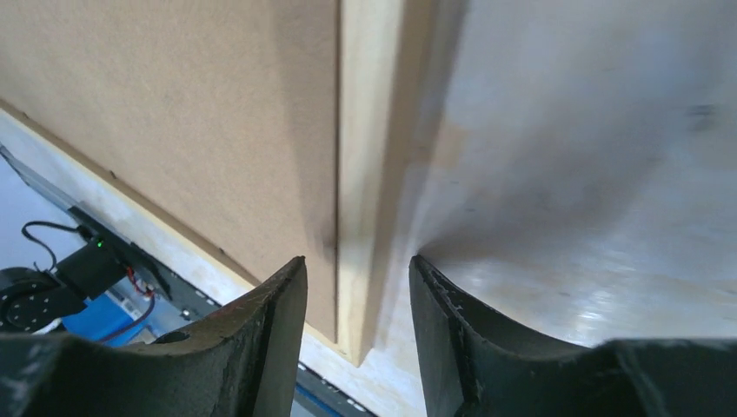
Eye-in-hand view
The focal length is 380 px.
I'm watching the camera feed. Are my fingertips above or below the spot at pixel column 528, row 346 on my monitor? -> above
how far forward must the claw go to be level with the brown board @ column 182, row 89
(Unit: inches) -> 3 in
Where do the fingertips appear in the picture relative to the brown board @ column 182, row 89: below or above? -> below
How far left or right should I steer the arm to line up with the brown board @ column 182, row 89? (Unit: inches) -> left: 3 in
